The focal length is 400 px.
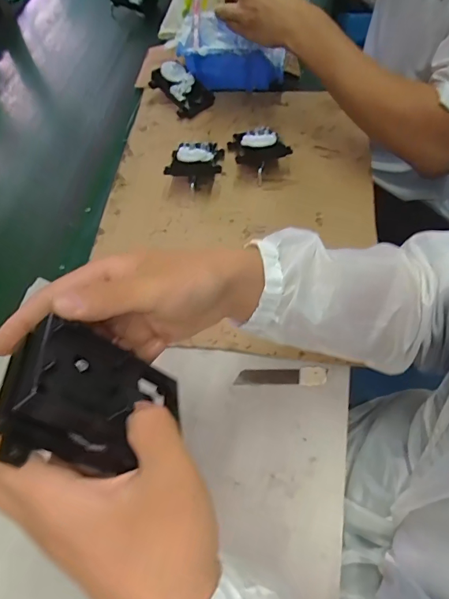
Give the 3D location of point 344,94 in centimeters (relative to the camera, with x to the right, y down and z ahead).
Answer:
(15.8, -27.0, 52.5)

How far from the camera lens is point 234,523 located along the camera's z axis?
1.182 feet

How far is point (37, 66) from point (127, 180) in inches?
32.91

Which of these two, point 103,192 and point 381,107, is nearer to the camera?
point 381,107

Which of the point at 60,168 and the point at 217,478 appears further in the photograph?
the point at 60,168

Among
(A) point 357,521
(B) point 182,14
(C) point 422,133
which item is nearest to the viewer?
(A) point 357,521

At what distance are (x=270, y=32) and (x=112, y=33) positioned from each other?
0.668 metres

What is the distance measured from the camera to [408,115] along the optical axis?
0.488 metres

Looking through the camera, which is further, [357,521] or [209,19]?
[209,19]

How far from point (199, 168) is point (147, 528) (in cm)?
48.4

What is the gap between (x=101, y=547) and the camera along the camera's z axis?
17.8 centimetres

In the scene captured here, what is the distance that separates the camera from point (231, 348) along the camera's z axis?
1.500 ft

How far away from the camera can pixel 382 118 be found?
50.3 cm

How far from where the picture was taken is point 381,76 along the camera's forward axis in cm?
49.5

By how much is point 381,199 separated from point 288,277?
21.53 inches

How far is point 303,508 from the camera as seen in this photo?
14.49 inches

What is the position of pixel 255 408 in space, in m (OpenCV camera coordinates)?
(0.033, 0.117, 0.426)

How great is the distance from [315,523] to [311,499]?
2.0cm

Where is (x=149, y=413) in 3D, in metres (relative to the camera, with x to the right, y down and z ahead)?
(-0.039, 0.059, 0.207)

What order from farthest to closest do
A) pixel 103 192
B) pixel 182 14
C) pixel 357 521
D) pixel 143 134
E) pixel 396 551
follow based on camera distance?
pixel 182 14
pixel 143 134
pixel 103 192
pixel 357 521
pixel 396 551

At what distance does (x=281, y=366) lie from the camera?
448 mm

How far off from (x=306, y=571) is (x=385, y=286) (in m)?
0.249

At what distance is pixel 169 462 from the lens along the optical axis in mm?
197
